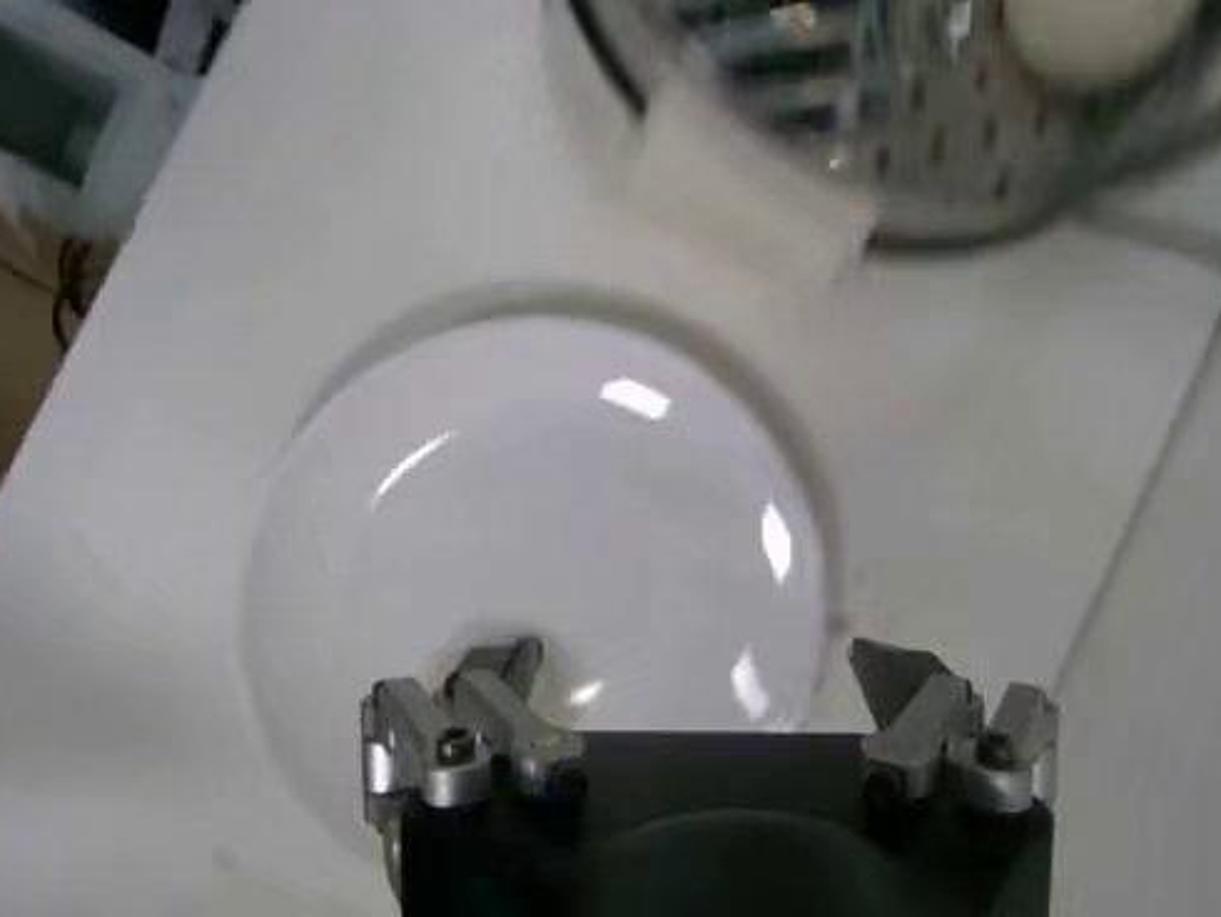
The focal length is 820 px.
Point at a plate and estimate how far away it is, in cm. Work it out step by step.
Position in the image: (536, 484)
Edge pixels: (246, 643), (794, 475)
Size in pixels = √((794 − 246)² + (643 − 475)²) = 573 px
Physical size ≈ 30.2 cm
Distance = focal length × physical size ÷ size in pixels = 820 × 30.2 ÷ 573 = 43.2 cm
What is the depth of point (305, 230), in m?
0.44
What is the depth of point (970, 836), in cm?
13.9
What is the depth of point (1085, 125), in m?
0.34
